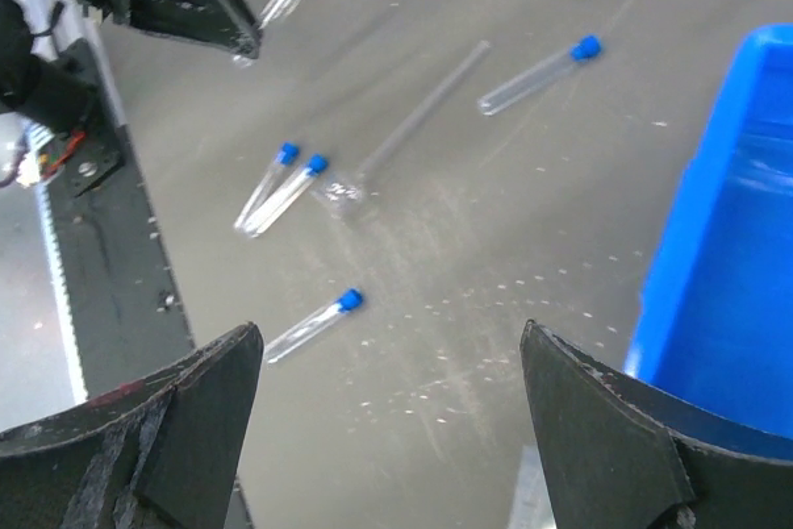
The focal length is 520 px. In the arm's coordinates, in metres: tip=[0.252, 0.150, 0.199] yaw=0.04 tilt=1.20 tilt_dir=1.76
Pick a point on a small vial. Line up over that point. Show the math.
Small vial: at (554, 67)
Where the gripper would land: (502, 385)
Gap right in the picture ≈ 0.050 m
Gap up in the picture ≈ 0.214 m
Picture right, in the arm's axes = (cos(yaw), sin(yaw)) = (cos(0.04), sin(0.04)) = (0.999, 0.040)
Picture up, in the arm's axes = (-sin(yaw), cos(yaw)) = (-0.040, 0.999)
Move = gap right · picture right + gap up · picture up = 0.050 · (0.999, 0.040) + 0.214 · (-0.040, 0.999) = (0.041, 0.216) m
New position = tip + move = (0.252, 0.150) + (0.041, 0.216) = (0.293, 0.366) m
Distance to move = √(0.041² + 0.216²) = 0.220 m
Already lined up (within 0.02 m)? 0.220 ≥ 0.02, so no
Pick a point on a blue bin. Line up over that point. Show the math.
Blue bin: at (729, 336)
Where the gripper would land: (502, 385)
Gap right in the picture ≈ 0.126 m
Gap up in the picture ≈ 0.021 m
Picture right, in the arm's axes = (cos(yaw), sin(yaw)) = (cos(0.04), sin(0.04)) = (0.999, 0.040)
Picture up, in the arm's axes = (-sin(yaw), cos(yaw)) = (-0.040, 0.999)
Move = gap right · picture right + gap up · picture up = 0.126 · (0.999, 0.040) + 0.021 · (-0.040, 0.999) = (0.125, 0.026) m
New position = tip + move = (0.252, 0.150) + (0.125, 0.026) = (0.377, 0.176) m
Distance to move = √(0.125² + 0.026²) = 0.128 m
Already lined up (within 0.02 m)? 0.128 ≥ 0.02, so no
